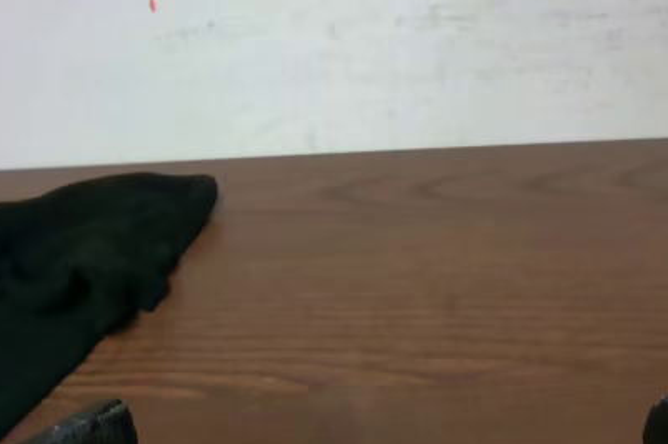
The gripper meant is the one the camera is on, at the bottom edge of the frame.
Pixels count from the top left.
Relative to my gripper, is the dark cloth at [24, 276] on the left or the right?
left
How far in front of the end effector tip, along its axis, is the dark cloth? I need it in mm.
~253 mm
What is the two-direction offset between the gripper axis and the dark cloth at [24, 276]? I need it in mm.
left 258 mm / down 121 mm
